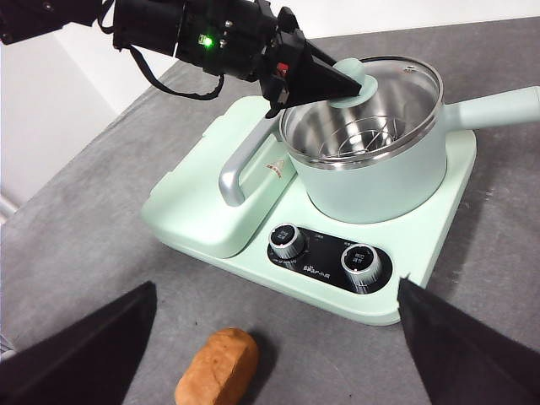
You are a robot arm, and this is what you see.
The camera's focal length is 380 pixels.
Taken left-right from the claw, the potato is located 54 mm to the left.
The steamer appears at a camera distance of 341 mm.
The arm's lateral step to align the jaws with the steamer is 85 mm to the right.
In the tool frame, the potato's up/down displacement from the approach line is 197 mm down.
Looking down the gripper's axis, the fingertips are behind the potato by 167 mm.
